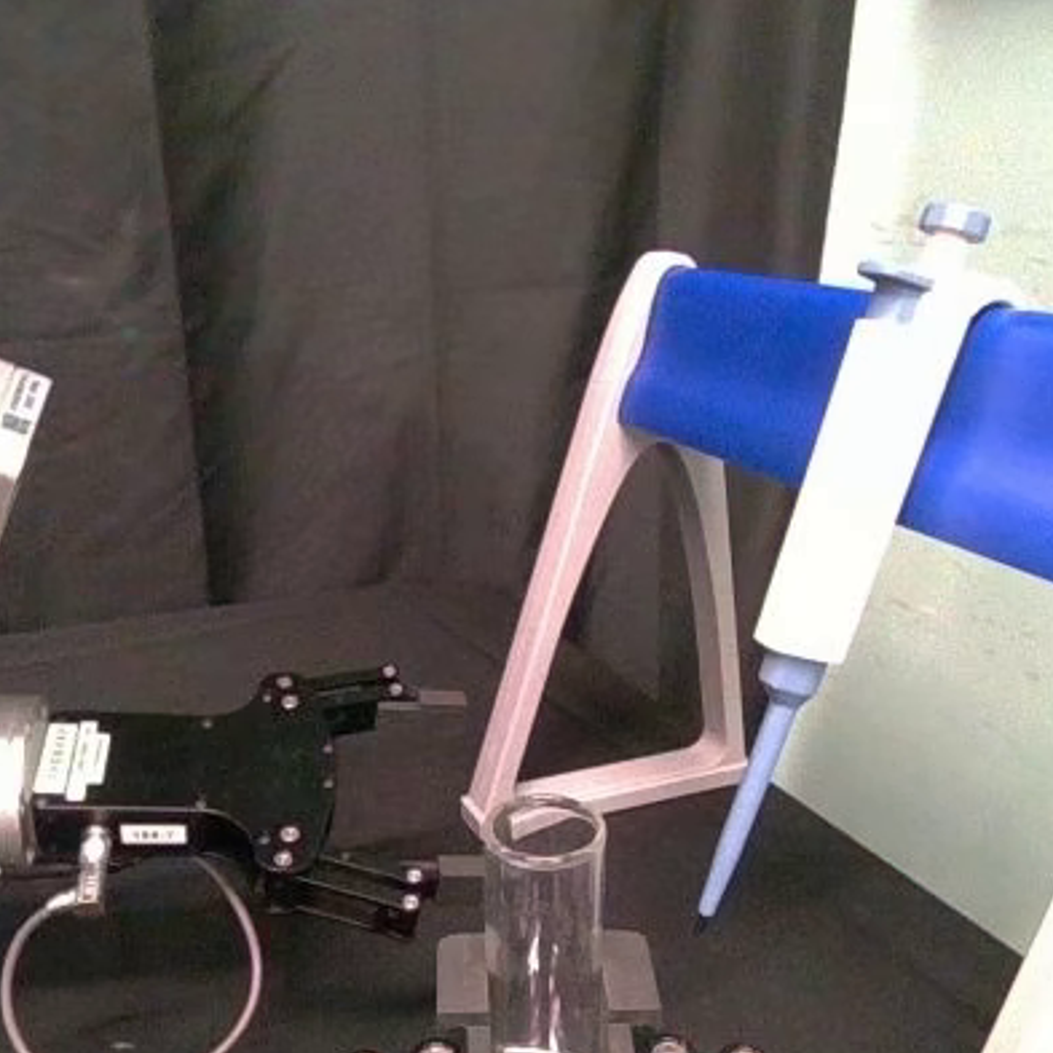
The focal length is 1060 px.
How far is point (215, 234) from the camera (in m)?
0.697
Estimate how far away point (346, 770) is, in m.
0.578
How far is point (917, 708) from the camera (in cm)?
84.6
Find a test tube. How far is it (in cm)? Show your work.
Location: (545, 839)
Edges: (491, 991), (601, 987)
Size in the image = sqrt((601 - 491)^2 + (991 - 987)^2) = 110 px
True size: about 1.5 cm
Distance from the camera = focal length * true size / size in the image = 1060 * 1.5 / 110 = 14.5 cm
